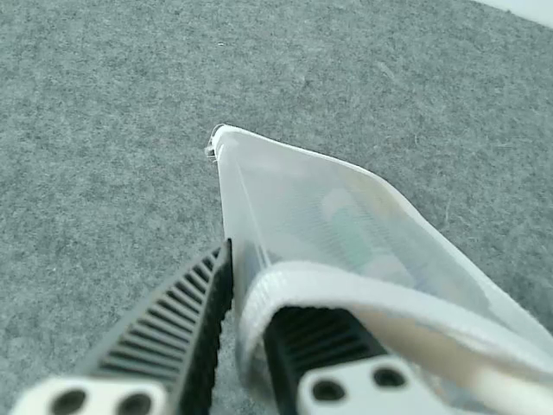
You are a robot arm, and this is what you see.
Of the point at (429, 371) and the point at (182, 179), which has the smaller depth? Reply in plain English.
The point at (429, 371).
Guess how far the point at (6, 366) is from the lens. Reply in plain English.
Maybe 227 millimeters.
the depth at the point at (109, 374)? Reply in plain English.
I'd estimate 81 millimeters.
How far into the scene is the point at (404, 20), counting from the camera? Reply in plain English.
The camera is 339 millimeters from the point at (404, 20).
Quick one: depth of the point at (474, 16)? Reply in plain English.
Estimated at 350 millimeters.
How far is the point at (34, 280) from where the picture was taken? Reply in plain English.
Somewhere near 243 millimeters.
